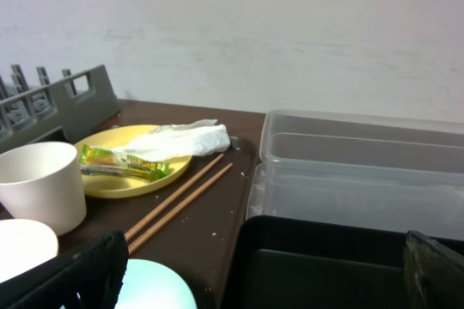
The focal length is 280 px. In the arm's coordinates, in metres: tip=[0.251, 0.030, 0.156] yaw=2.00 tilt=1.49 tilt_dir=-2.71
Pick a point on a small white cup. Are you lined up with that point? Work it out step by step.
Small white cup: at (33, 188)
Spot straight below the gripper: below the image
Error right in the image ≈ -0.204 m
Error up in the image ≈ 0.133 m
Image right, in the arm's axes = (cos(yaw), sin(yaw)) = (cos(2.00), sin(2.00)) = (-0.416, 0.909)
Image up, in the arm's axes = (-sin(yaw), cos(yaw)) = (-0.909, -0.416)
Move = error right × image right + error up × image up = -0.204 × (-0.416, 0.909) + 0.133 × (-0.909, -0.416) = (-0.036, -0.241) m
Target = tip + move = (0.251, 0.030) + (-0.036, -0.241) = (0.215, -0.211) m
Distance to move = √((-0.036)² + (-0.241)²) = 0.244 m
Lined up (within 0.02 m)? 0.244 ≥ 0.02, so no
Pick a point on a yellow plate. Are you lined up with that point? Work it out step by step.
Yellow plate: at (106, 187)
Spot straight below the gripper: below the image
Error right in the image ≈ -0.205 m
Error up in the image ≈ 0.234 m
Image right, in the arm's axes = (cos(yaw), sin(yaw)) = (cos(2.00), sin(2.00)) = (-0.416, 0.909)
Image up, in the arm's axes = (-sin(yaw), cos(yaw)) = (-0.909, -0.416)
Move = error right × image right + error up × image up = -0.205 × (-0.416, 0.909) + 0.234 × (-0.909, -0.416) = (-0.127, -0.284) m
Target = tip + move = (0.251, 0.030) + (-0.127, -0.284) = (0.124, -0.254) m
Distance to move = √((-0.127)² + (-0.284)²) = 0.311 m
Lined up (within 0.02 m)? 0.311 ≥ 0.02, so no
